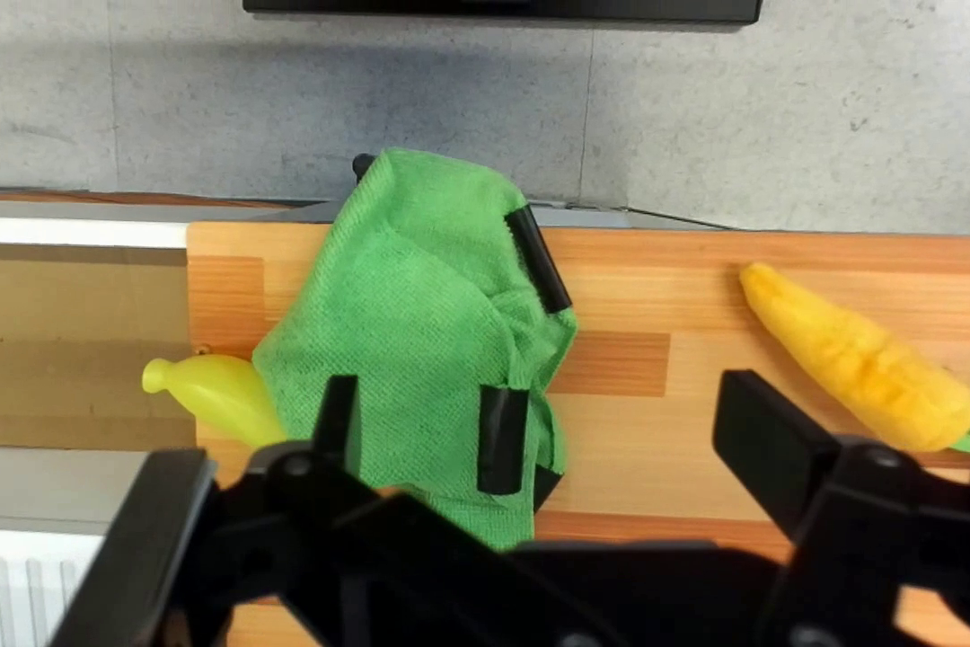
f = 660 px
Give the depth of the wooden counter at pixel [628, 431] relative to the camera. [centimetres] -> 30.4
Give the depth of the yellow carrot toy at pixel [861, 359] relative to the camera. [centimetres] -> 25.3
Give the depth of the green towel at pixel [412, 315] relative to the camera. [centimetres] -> 27.2
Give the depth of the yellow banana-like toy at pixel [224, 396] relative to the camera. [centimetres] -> 29.9
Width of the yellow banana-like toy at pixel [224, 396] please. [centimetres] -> 3.5
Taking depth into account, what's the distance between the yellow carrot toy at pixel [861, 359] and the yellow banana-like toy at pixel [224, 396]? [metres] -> 0.264
